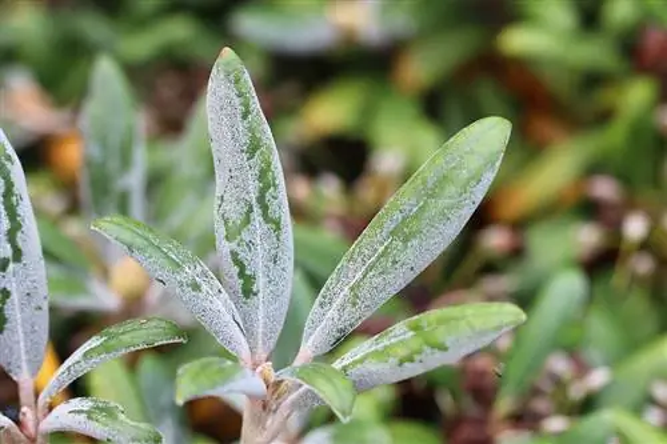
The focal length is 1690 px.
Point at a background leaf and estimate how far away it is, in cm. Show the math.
Position in the image: (111, 146)
Opposite edges: (106, 56), (116, 212)
Span in pixels = sqrt((116 - 106)^2 + (212 - 56)^2) = 156 px
Actual span: about 6.4 cm
Distance from the camera = focal length * actual span / span in pixels = 1690 * 6.4 / 156 = 69.3 cm
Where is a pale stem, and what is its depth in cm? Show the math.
Position in the image: (28, 410)
Opposite edges: (24, 378), (34, 442)
Span in pixels = sqrt((34 - 24)^2 + (442 - 378)^2) = 65 px
Actual span: about 1.9 cm
Distance from the camera = focal length * actual span / span in pixels = 1690 * 1.9 / 65 = 49.4 cm
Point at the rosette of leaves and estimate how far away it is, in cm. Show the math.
Position in the image: (346, 288)
Opposite edges: (94, 228), (518, 308)
Span in pixels = sqrt((518 - 94)^2 + (308 - 228)^2) = 431 px
Actual span: about 12.2 cm
Distance from the camera = focal length * actual span / span in pixels = 1690 * 12.2 / 431 = 47.8 cm
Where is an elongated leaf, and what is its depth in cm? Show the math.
Position in the image: (250, 206)
Opposite edges: (228, 48), (268, 352)
Span in pixels = sqrt((268 - 228)^2 + (352 - 48)^2) = 307 px
Actual span: about 8.8 cm
Distance from the camera = focal length * actual span / span in pixels = 1690 * 8.8 / 307 = 48.4 cm
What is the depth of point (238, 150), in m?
0.475
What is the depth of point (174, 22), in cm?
87.3
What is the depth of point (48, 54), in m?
0.904
